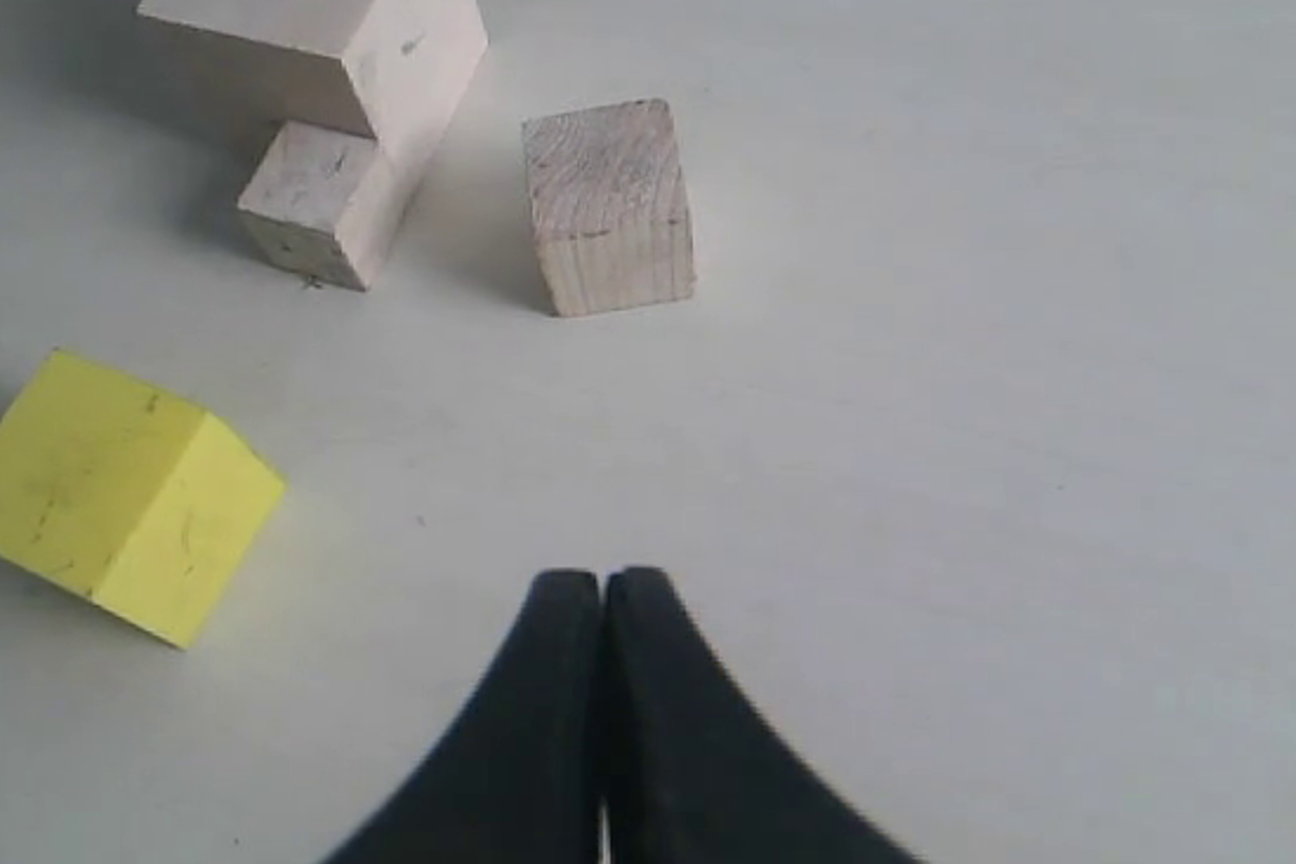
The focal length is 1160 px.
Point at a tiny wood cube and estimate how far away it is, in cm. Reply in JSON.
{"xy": [604, 165], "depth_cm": 37.1}
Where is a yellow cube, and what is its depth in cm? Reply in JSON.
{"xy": [107, 483], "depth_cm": 33.0}
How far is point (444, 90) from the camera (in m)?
0.440
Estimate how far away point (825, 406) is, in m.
0.376
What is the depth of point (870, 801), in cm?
31.9
